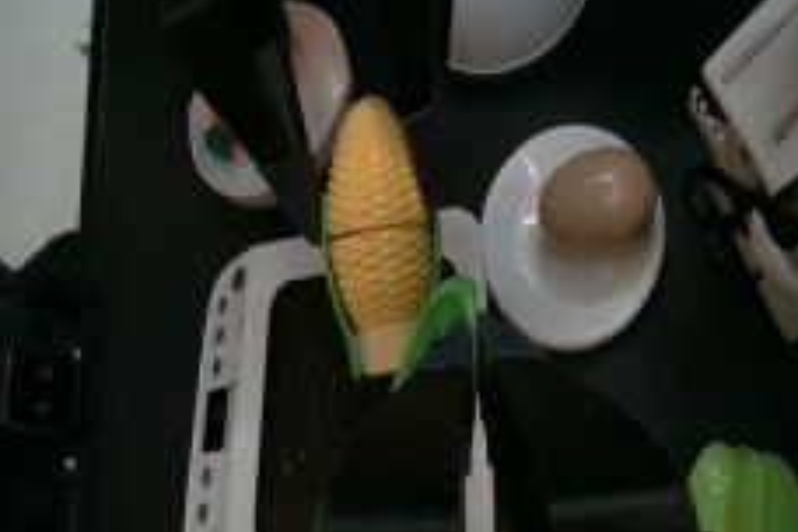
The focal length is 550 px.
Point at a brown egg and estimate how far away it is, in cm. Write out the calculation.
Position in the image: (607, 194)
Opposite edges: (541, 212), (653, 184)
Apparent size = √((653 − 541)² + (212 − 184)²) = 115 px
True size ≈ 5.3 cm
Depth = focal length × true size / apparent size = 550 × 5.3 / 115 = 25.3 cm
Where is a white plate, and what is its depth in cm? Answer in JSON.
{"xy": [561, 302], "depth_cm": 28.3}
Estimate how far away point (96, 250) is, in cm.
40.6
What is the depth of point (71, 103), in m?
1.577
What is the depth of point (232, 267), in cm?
32.9
